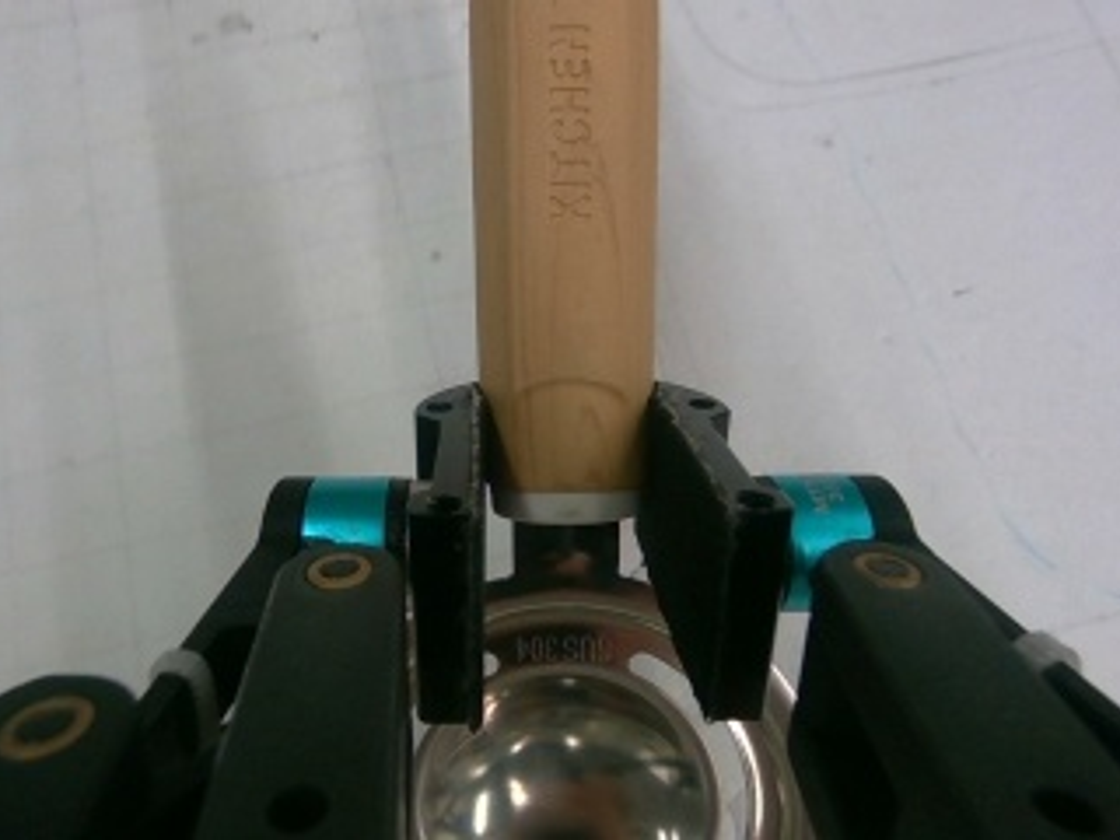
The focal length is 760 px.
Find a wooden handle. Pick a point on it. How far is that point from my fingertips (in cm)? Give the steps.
Where the fingertips would meet: at (546, 463), depth ≈ 11.2 cm
Wooden handle: at (561, 50), depth ≈ 9.3 cm
Ahead = object depth - fingertip depth = 9.3 - 11.2 = -1.9 cm
Right of the fingertips ≈ 0.0 cm
Down from the fingertips ≈ -5.2 cm
Straight-line distance = √(ahead² + right² + down²) = √((-1.9)² + 0.0² + (-5.2)²) = 5.5 cm
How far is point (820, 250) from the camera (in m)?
0.17
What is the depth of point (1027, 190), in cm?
17.6
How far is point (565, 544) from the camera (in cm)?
9.8
